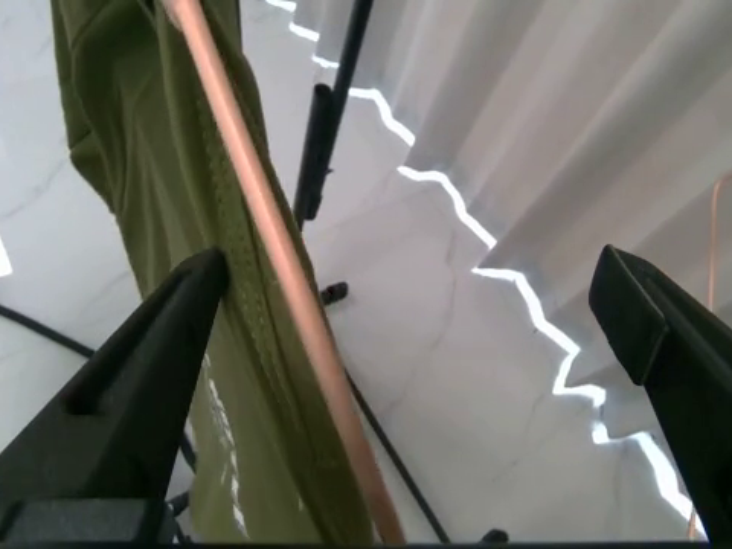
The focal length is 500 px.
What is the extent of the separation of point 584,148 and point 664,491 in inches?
35.05

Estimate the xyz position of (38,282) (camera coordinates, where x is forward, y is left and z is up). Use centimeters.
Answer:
(113.0, 75.0, -1.9)

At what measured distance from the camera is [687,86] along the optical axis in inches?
34.04

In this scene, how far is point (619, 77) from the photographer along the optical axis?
972 mm

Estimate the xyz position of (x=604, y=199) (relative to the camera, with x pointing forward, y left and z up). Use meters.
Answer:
(1.106, -0.543, 0.172)

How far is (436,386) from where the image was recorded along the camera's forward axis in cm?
123.3

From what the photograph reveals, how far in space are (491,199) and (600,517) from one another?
862 mm

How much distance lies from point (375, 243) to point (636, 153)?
2.222 ft

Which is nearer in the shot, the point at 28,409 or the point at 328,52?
the point at 28,409

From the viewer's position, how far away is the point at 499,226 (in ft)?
4.644

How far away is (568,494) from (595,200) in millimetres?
708

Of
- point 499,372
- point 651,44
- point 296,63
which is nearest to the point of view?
point 651,44

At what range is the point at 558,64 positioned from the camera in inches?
42.42

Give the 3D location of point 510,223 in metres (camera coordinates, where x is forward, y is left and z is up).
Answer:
(1.355, -0.399, 0.142)

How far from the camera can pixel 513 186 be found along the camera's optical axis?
4.328 ft

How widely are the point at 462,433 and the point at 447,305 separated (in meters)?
0.340

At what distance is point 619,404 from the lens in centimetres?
122.7

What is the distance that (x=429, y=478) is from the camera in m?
1.129

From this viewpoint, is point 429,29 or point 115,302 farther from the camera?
point 429,29

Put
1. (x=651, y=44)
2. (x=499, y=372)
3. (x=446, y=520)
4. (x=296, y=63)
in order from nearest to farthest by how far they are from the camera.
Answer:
1. (x=651, y=44)
2. (x=446, y=520)
3. (x=499, y=372)
4. (x=296, y=63)

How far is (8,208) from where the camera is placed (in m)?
1.197

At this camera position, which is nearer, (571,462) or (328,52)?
(571,462)

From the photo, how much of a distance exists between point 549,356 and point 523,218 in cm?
38.9
